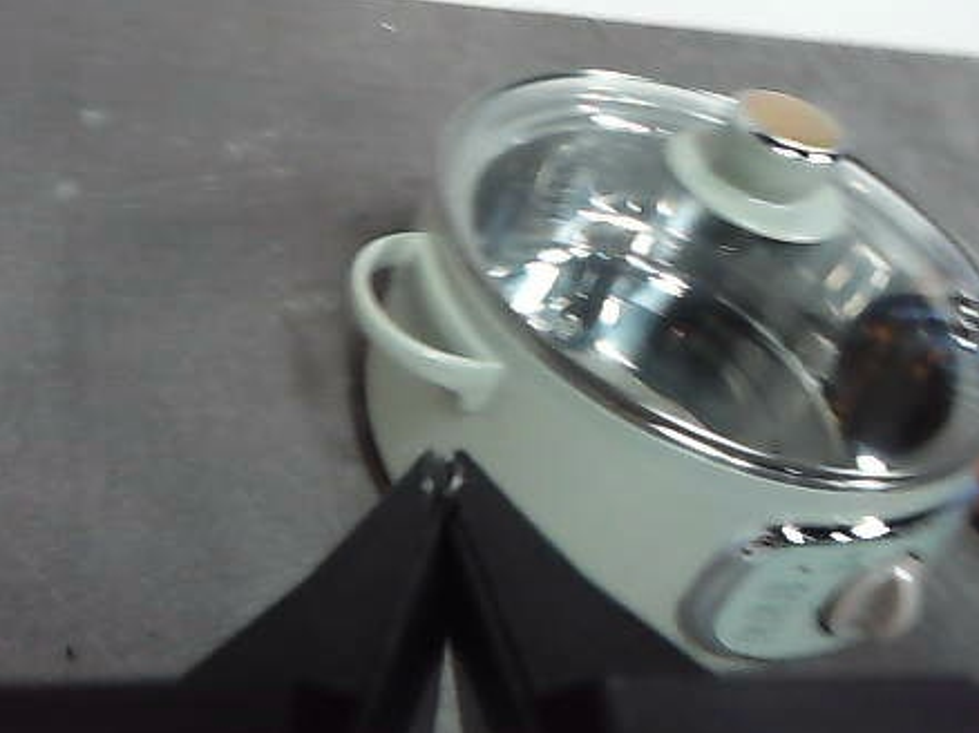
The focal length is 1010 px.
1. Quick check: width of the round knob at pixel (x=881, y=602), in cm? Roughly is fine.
3 centimeters
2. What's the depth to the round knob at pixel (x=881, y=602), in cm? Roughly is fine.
34 centimeters
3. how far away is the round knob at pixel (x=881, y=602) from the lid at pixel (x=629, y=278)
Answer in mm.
203 millimeters
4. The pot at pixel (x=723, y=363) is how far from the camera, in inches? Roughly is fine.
20 inches
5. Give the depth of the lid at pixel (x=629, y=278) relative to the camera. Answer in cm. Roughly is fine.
50 centimeters
